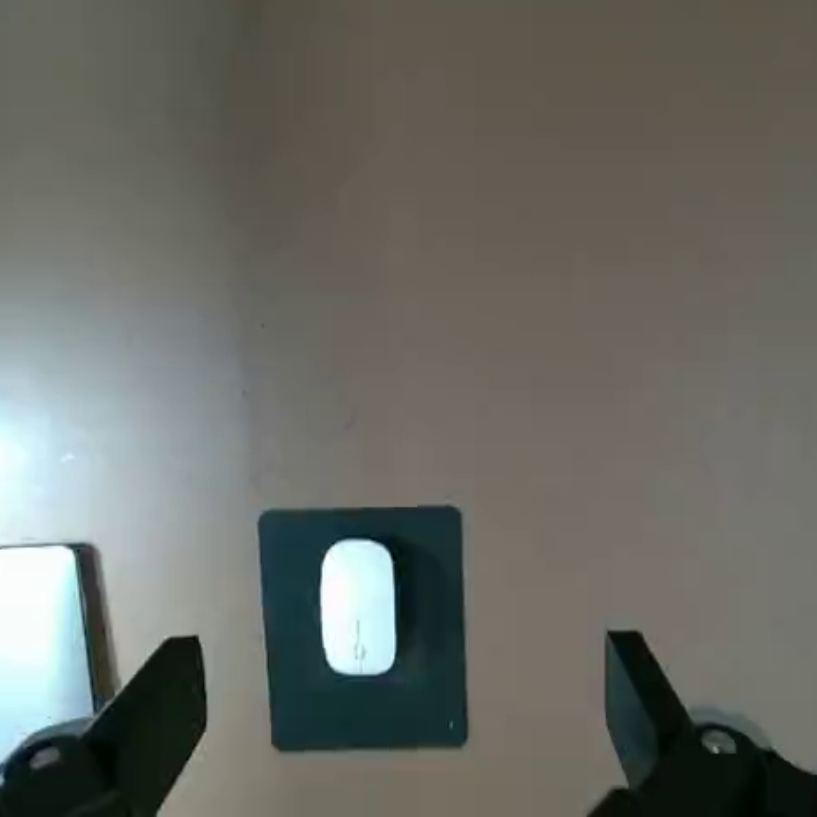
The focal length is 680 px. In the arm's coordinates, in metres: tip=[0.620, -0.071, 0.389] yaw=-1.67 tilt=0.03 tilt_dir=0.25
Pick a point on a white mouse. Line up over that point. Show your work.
White mouse: at (358, 569)
Going straight down, the gripper lands at: (443, 423)
Gap right in the picture ≈ -0.066 m
Gap up in the picture ≈ -0.109 m
Picture right, in the arm's axes = (cos(yaw), sin(yaw)) = (cos(-1.67), sin(-1.67)) = (-0.099, -0.995)
Picture up, in the arm's axes = (-sin(yaw), cos(yaw)) = (0.995, -0.099)
Move = gap right × picture right + gap up × picture up = -0.066 × (-0.099, -0.995) + (-0.109) × (0.995, -0.099) = (-0.102, 0.076) m
New position = tip + move = (0.620, -0.071) + (-0.102, 0.076) = (0.518, 0.005) m
Length of the move = √((-0.102)² + 0.076²) = 0.127 m
Lined up before the move (within 0.02 m)? 0.127 ≥ 0.02, so no
